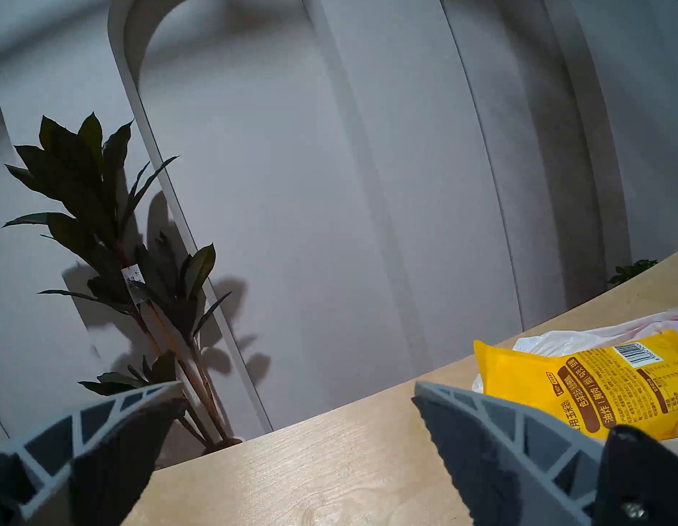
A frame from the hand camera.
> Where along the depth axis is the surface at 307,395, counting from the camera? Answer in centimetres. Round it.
167 centimetres
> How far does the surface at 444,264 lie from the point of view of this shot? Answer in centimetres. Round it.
155 centimetres
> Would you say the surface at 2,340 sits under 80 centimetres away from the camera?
no
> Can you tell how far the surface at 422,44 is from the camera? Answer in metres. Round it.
1.41 metres
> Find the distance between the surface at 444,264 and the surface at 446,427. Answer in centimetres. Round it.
152 centimetres
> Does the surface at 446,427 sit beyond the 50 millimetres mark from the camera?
yes
